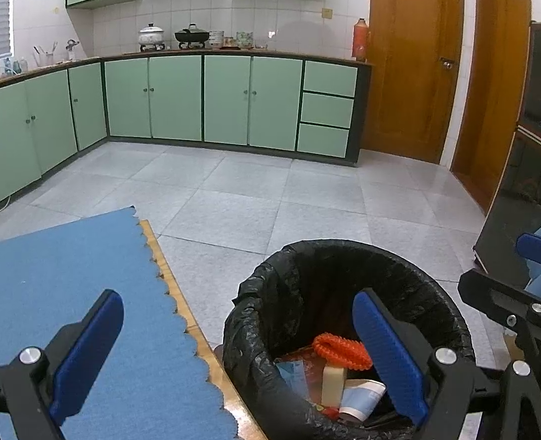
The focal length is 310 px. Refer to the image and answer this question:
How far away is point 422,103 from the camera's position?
2.379m

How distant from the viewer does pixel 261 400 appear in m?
0.273

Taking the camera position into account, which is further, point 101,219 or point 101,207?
point 101,207

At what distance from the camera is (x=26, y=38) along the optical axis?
1.563 meters

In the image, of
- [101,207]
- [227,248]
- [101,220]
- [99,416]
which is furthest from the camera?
[101,207]

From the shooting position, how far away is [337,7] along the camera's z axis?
2073mm

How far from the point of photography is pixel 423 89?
2.316 m

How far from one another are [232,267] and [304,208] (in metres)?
0.611

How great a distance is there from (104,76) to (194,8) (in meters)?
1.015

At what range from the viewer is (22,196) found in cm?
150.7

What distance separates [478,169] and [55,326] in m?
2.884

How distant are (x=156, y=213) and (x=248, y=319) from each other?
128.9 centimetres

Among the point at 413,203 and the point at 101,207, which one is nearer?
the point at 101,207

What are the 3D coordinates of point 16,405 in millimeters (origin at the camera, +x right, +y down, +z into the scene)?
(-59, 46, 44)

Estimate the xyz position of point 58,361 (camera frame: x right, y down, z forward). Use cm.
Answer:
(-5.8, 4.1, 6.4)

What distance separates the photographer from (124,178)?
181.4 cm

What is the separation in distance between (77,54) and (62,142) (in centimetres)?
119.6

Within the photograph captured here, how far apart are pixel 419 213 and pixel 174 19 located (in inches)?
101.78

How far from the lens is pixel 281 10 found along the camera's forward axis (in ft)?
7.074

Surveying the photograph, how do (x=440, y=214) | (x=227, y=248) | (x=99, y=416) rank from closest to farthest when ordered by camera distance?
(x=99, y=416)
(x=227, y=248)
(x=440, y=214)

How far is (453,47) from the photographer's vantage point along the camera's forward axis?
2049mm

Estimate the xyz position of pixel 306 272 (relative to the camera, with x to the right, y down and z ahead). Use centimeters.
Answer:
(5.6, 8.0, 46.7)

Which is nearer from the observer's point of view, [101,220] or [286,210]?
[101,220]
